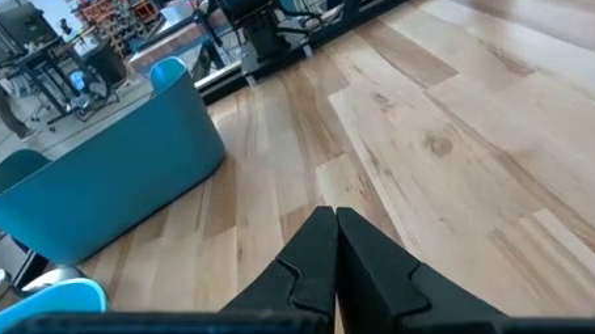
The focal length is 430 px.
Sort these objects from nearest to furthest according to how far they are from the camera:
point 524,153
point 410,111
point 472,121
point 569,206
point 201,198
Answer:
point 569,206, point 524,153, point 472,121, point 410,111, point 201,198

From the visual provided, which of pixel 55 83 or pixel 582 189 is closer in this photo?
pixel 582 189

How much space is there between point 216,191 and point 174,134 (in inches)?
3.15

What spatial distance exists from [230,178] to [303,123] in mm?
112

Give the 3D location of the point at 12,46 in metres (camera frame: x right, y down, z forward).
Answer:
(-3.235, -1.369, 4.765)

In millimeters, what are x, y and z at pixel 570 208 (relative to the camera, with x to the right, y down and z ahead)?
(165, 25, 254)

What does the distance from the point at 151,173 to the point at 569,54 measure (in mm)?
439

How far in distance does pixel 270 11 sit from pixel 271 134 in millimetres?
271

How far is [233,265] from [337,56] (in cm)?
40.2

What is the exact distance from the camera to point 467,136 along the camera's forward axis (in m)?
0.35

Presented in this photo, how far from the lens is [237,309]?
60 millimetres

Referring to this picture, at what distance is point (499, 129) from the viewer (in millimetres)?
340

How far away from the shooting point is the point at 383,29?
2.143ft

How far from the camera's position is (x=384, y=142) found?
1.330ft

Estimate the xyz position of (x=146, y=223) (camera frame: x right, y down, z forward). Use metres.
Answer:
(-0.178, 0.066, 0.500)

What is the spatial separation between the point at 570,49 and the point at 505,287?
268 mm

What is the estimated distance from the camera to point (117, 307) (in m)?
0.39

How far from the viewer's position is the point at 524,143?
315mm

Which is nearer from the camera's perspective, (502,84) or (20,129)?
(502,84)

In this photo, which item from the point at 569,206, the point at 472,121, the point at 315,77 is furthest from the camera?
the point at 315,77

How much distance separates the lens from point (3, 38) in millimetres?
4715

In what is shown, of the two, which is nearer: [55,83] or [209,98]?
[209,98]

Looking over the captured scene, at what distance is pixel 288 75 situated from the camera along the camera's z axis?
2.262ft
